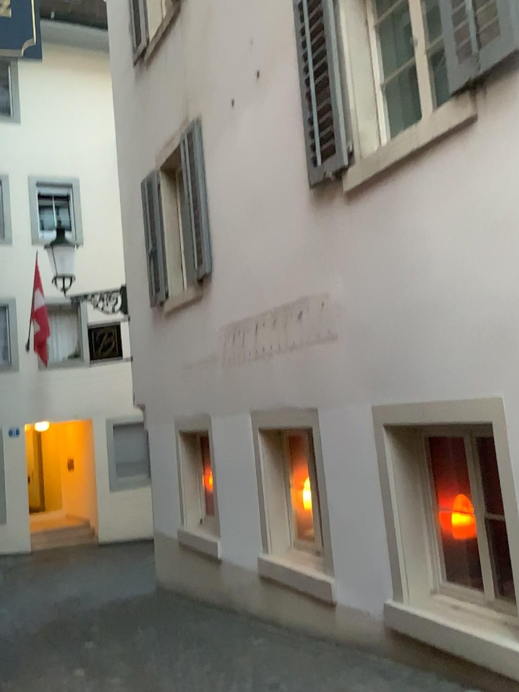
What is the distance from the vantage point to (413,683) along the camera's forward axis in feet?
14.3

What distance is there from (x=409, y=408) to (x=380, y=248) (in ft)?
3.11

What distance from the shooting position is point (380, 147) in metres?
4.65

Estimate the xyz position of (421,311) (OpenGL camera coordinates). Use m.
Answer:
(0.89, 0.19, -4.35)

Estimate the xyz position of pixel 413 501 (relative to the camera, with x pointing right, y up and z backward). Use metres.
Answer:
(0.92, -0.92, -4.81)

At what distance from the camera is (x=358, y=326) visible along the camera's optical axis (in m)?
4.90

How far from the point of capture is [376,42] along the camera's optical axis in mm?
4770

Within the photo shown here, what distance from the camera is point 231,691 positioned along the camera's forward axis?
4.71m

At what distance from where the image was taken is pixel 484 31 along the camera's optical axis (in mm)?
3629

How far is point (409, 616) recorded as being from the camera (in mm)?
4592

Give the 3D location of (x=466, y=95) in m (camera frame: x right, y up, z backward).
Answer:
(1.03, 1.25, -3.86)

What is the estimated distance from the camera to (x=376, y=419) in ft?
16.0

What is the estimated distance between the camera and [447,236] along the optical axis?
4.09 m
